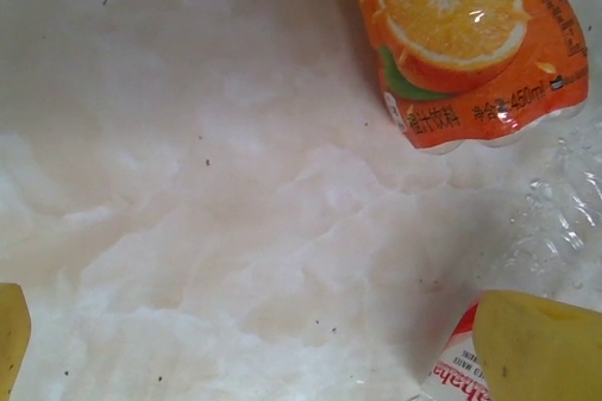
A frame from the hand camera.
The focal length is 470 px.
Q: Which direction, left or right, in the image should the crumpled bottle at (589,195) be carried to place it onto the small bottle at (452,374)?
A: left
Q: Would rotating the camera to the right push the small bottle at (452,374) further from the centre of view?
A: no
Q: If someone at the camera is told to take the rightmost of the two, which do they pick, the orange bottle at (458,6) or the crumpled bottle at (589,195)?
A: the crumpled bottle
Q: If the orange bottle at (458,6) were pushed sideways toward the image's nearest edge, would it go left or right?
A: right
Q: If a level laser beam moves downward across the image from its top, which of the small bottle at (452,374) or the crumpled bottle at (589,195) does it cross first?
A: the crumpled bottle
